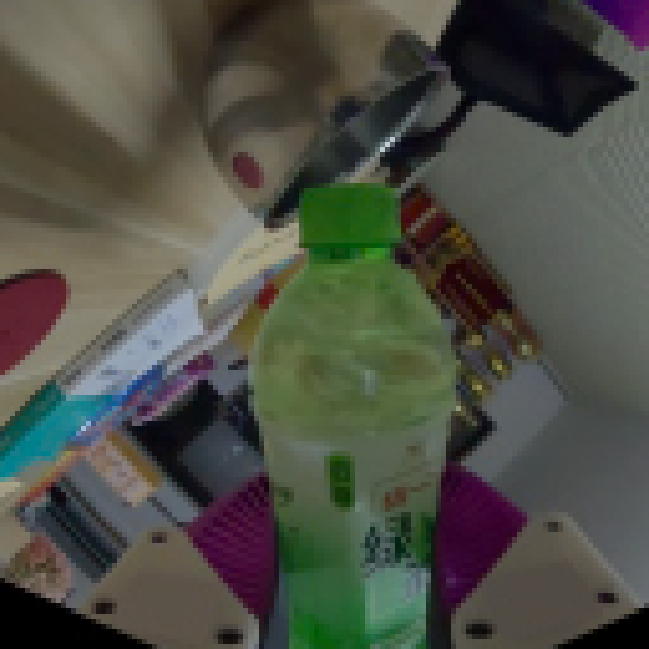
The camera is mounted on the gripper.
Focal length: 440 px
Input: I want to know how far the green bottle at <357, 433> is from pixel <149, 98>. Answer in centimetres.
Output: 13
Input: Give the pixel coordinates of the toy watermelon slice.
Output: no toy watermelon slice visible
